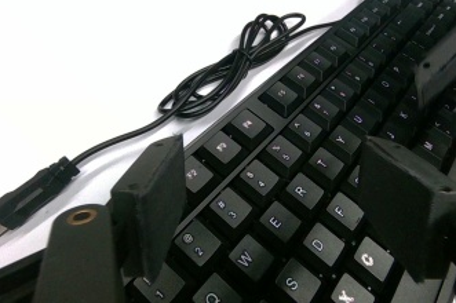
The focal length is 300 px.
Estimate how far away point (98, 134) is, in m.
0.159
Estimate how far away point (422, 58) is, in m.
0.201
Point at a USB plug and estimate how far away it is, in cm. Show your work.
Position in the image: (18, 204)
Edge pixels: (13, 192), (30, 215)
Apparent size = sqrt((30 - 13)^2 + (215 - 192)^2) = 29 px
Real size ≈ 1.2 cm
Depth = focal length * real size / apparent size = 300 * 1.2 / 29 = 12.4 cm
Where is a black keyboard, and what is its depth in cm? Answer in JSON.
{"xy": [276, 243], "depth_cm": 12.1}
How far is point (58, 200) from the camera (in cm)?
13.7
